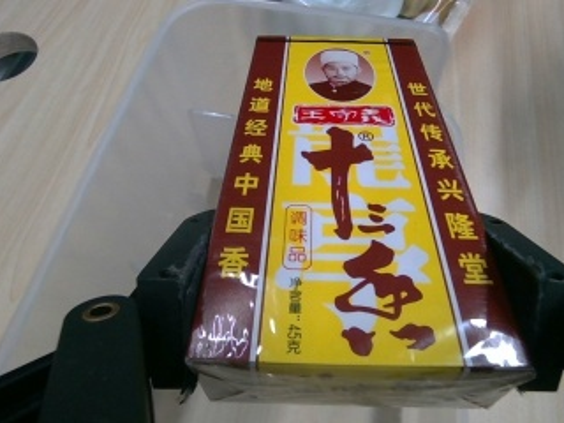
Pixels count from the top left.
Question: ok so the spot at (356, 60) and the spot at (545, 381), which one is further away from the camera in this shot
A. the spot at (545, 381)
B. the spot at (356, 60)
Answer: B. the spot at (356, 60)

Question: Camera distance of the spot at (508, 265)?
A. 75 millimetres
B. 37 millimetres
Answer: A. 75 millimetres

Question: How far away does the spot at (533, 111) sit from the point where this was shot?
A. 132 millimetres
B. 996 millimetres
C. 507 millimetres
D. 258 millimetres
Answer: D. 258 millimetres

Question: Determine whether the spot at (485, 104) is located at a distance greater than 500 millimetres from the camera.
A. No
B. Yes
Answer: A. No

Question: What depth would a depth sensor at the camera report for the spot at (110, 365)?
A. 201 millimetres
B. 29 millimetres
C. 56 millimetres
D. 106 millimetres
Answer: C. 56 millimetres

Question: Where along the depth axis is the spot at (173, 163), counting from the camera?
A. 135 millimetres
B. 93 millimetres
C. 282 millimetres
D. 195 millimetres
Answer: D. 195 millimetres

